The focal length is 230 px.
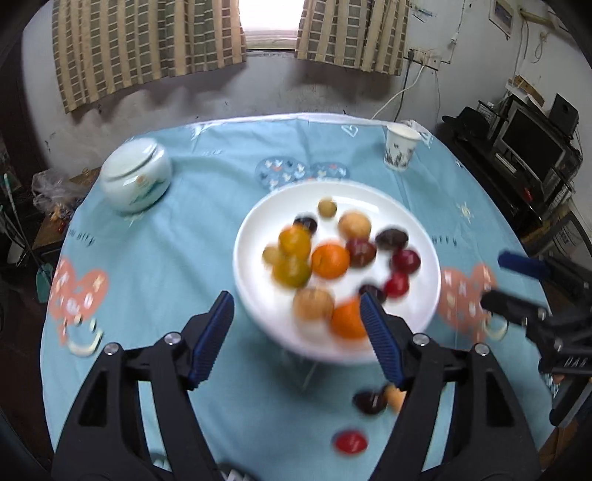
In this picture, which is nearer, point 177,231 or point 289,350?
point 289,350

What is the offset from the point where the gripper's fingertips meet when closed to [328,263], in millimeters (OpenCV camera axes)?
(34, -5, 105)

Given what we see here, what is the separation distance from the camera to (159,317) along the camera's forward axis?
21.6 centimetres

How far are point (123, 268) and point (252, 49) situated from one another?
0.897 m

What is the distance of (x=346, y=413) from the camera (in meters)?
0.172

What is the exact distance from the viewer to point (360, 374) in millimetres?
197

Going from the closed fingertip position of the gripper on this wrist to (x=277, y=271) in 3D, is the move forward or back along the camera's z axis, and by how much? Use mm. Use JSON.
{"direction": "forward", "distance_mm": 103}

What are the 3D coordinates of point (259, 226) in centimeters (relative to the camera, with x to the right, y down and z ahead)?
(-4.6, -1.0, 28.5)

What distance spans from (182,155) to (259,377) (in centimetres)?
40.2

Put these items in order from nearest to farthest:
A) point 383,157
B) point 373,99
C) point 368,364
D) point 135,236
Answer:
point 368,364 → point 135,236 → point 383,157 → point 373,99

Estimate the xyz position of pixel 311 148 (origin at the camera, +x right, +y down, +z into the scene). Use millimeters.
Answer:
(31, -170, 427)

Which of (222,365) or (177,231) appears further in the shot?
(177,231)

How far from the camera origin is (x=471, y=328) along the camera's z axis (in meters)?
0.226

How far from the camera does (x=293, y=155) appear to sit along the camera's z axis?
0.414 m

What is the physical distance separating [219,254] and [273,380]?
0.163 m

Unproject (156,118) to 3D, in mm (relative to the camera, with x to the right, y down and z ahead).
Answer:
(-633, -529, 795)

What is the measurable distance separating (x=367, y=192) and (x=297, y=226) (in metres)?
0.134

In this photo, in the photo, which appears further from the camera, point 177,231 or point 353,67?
point 353,67

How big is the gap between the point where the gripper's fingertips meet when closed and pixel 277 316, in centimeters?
10.5

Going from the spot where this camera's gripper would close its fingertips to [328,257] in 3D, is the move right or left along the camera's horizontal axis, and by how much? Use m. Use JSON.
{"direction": "right", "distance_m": 0.035}

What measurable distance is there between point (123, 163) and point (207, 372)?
341 millimetres

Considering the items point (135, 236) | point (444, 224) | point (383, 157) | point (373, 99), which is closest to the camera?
point (135, 236)

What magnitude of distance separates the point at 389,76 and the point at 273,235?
1043 mm

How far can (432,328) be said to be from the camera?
0.752ft

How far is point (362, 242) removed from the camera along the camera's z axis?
0.254 m

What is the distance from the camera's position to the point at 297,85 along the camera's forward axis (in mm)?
842

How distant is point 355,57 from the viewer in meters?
0.627
